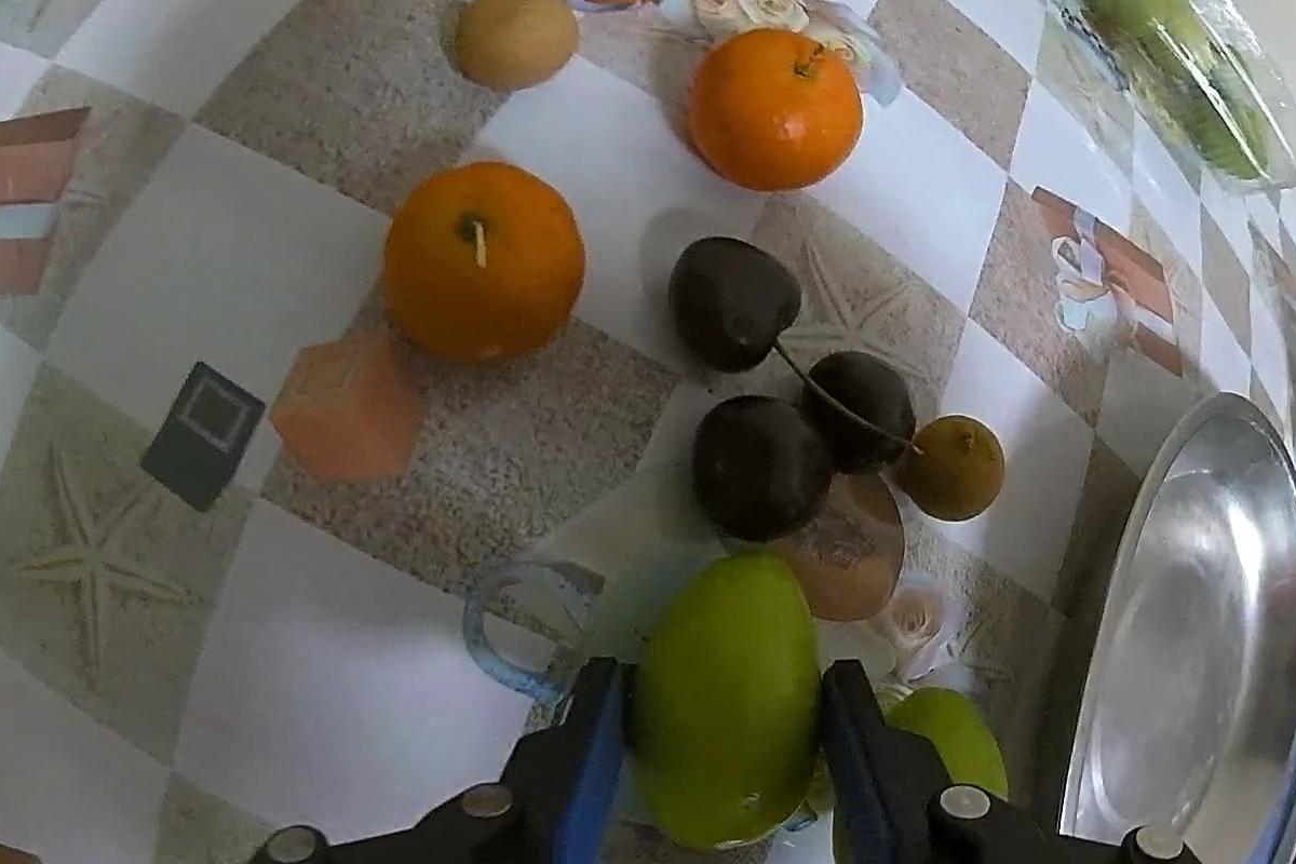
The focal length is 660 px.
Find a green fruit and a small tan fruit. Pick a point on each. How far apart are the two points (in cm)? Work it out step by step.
Green fruit: pixel (726, 693), depth: about 10.6 cm
Small tan fruit: pixel (516, 36), depth: about 10.8 cm
Difference across the image: about 13.4 cm
Depth difference = 10.8 - 10.6 = 0.2 cm
Distance = sqrt(difference across the image^2 + depth difference^2) = sqrt(13.4^2 + 0.2^2) = 13.4 cm
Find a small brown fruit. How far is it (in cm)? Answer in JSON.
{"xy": [954, 469], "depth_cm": 14.6}
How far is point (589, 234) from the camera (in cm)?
13.3
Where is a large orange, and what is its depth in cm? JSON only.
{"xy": [486, 255], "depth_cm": 9.7}
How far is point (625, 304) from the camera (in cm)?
13.6
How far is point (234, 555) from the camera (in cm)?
10.2
